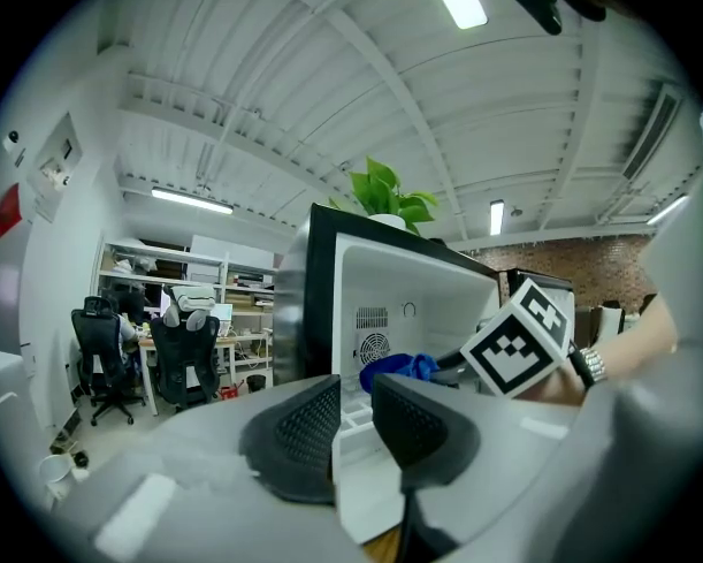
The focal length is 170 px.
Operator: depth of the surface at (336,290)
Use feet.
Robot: 0.4 feet
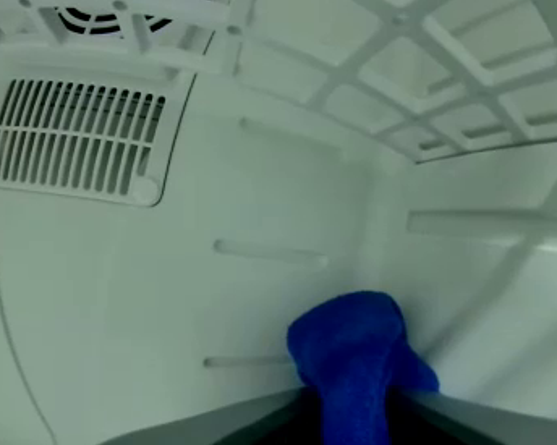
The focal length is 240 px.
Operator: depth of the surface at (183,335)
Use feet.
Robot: 0.4 feet
